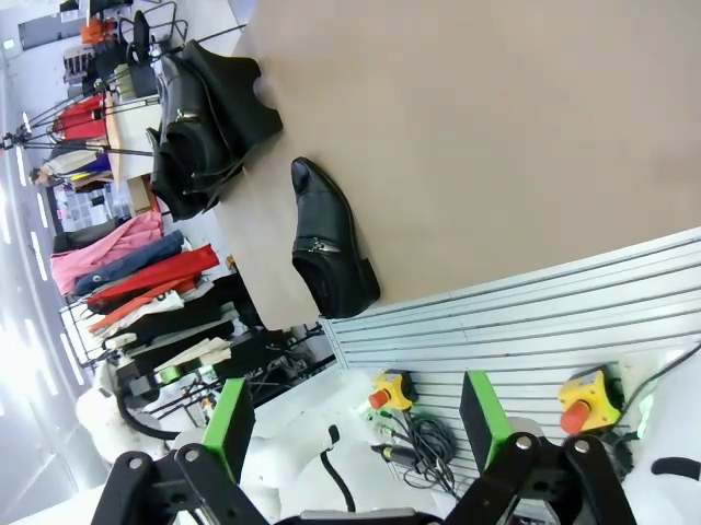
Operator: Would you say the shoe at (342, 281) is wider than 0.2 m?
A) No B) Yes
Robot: A
